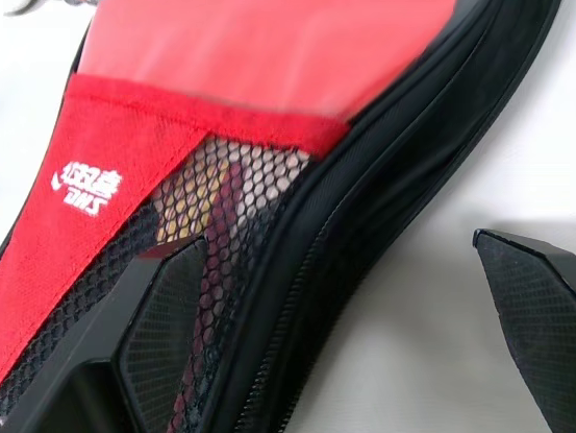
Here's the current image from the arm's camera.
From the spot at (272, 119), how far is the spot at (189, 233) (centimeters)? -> 4.0 cm
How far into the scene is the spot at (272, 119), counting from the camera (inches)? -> 4.6 in
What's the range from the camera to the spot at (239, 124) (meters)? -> 0.120 m
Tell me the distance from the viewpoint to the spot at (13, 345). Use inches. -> 5.2 in
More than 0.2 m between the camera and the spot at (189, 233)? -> no
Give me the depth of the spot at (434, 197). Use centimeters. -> 11.8 cm
